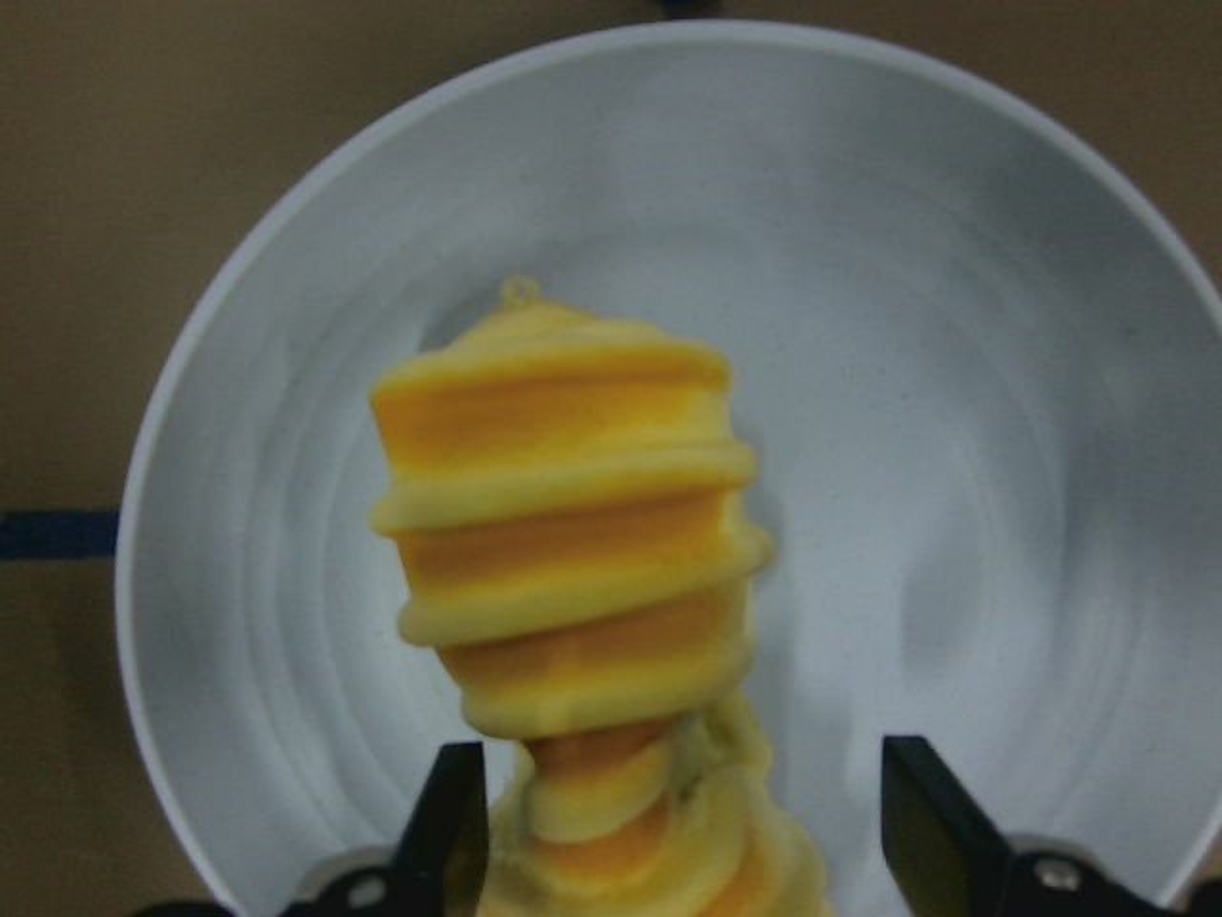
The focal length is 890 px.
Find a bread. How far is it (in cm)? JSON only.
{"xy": [564, 514], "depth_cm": 12.9}
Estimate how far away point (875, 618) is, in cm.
18.0
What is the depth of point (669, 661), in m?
0.13
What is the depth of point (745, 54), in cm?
14.5
